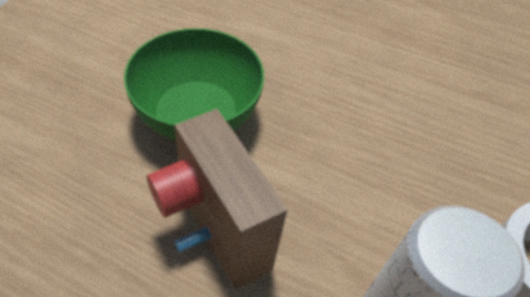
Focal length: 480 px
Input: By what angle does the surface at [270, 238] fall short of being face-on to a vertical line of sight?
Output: 90 deg
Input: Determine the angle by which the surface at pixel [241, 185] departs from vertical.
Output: 90 deg
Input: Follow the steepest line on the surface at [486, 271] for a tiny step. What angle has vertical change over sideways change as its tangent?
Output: 0 deg
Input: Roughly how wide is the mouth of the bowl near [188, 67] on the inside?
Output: 13 cm
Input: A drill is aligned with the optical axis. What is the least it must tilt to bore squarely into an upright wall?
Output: 51 deg
